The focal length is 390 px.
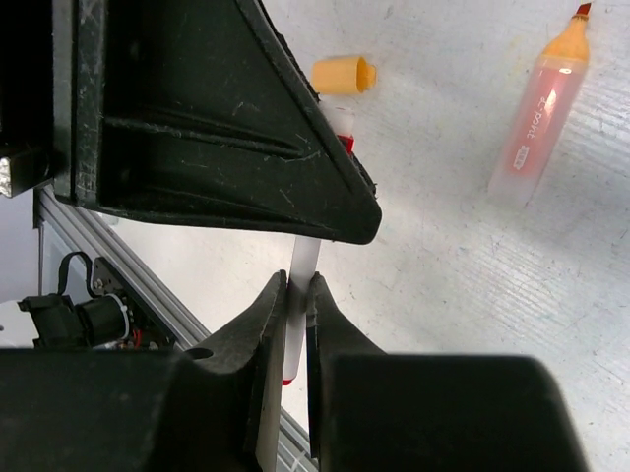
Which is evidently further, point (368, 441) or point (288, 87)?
point (288, 87)

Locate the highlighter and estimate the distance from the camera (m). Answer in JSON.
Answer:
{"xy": [541, 108], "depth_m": 0.198}

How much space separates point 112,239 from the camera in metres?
0.538

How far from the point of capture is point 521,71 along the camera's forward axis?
0.700 feet

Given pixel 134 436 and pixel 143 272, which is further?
pixel 143 272

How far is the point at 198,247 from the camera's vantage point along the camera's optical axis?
41.9cm

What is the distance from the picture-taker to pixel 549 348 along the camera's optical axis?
0.229m

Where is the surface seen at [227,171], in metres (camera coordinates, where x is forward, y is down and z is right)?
(0.102, -0.019, -0.023)

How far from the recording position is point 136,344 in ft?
1.700

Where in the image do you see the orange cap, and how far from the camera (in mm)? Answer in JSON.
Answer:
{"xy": [343, 75], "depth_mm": 259}

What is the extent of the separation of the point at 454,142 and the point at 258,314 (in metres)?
0.190

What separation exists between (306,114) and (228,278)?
0.320 meters

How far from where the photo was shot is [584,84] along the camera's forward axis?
197 millimetres

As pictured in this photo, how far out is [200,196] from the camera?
10.4cm

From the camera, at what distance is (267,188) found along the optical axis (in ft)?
0.345

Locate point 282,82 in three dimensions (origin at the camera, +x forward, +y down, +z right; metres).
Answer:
(0.092, -0.038, -0.008)

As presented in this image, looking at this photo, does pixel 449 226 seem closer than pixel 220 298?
Yes

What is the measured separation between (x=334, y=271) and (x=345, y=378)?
276 millimetres

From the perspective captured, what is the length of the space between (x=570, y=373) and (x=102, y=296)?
1.743ft
